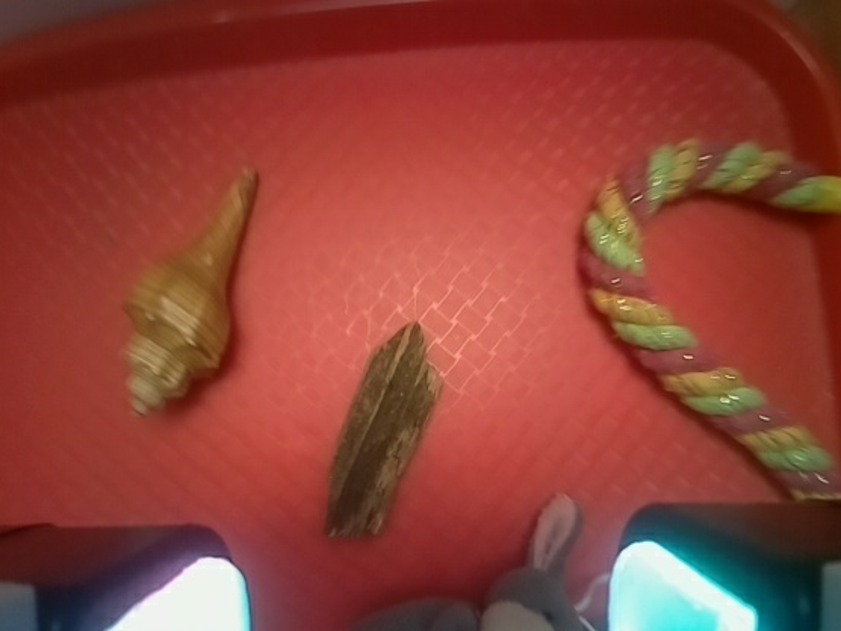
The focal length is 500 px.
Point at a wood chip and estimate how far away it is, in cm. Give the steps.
Position in the image: (398, 392)
Endpoints: (339, 536), (422, 333)
Span in the image = √((422 - 339)² + (536 - 333)²) = 219 px
Actual span ≈ 6.6 cm
Depth = focal length · actual span / span in the image = 500 · 6.6 / 219 = 15.1 cm
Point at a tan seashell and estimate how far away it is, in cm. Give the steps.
Position in the image: (176, 306)
Endpoints: (138, 281), (226, 297)
Span in the image = √((226 - 138)² + (297 - 281)²) = 89 px
Actual span ≈ 2.5 cm
Depth = focal length · actual span / span in the image = 500 · 2.5 / 89 = 14.0 cm
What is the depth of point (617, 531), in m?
0.161
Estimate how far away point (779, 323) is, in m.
0.165
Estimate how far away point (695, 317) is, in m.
0.166
